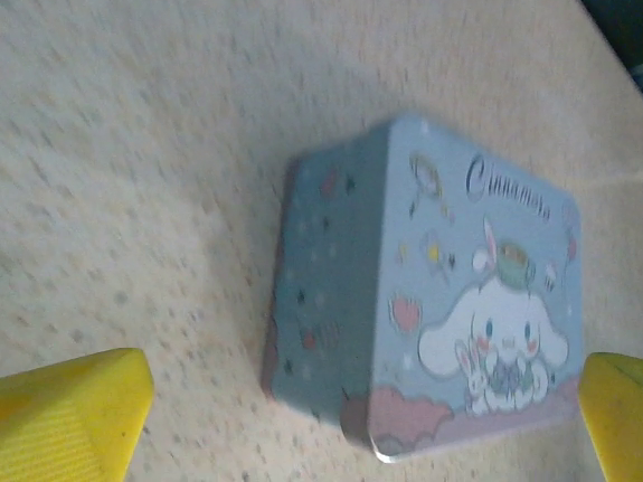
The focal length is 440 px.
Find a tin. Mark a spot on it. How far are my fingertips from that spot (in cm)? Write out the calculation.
Where the fingertips would meet: at (363, 372), depth ≈ 9.3 cm
Tin: at (447, 292), depth ≈ 17.8 cm
Ahead = object depth − fingertip depth = 17.8 − 9.3 = 8.5 cm
Right of the fingertips ≈ 3.5 cm
Down from the fingertips ≈ -0.2 cm
Distance = √(ahead² + right² + down²) = √(8.5² + 3.5² + (-0.2)²) = 9.2 cm
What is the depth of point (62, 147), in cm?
15.8
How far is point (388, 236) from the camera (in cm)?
15.9
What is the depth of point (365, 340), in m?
0.153
